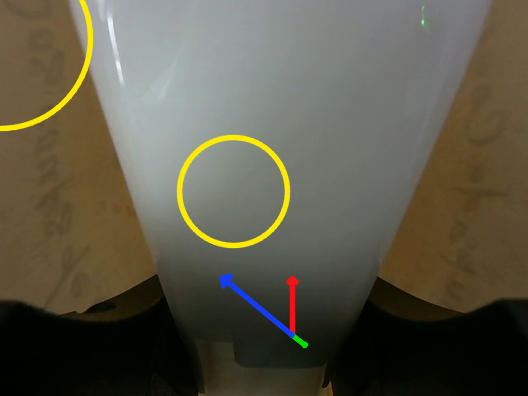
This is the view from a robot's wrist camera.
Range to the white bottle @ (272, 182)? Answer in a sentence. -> The depth of the white bottle @ (272, 182) is 5.3cm.
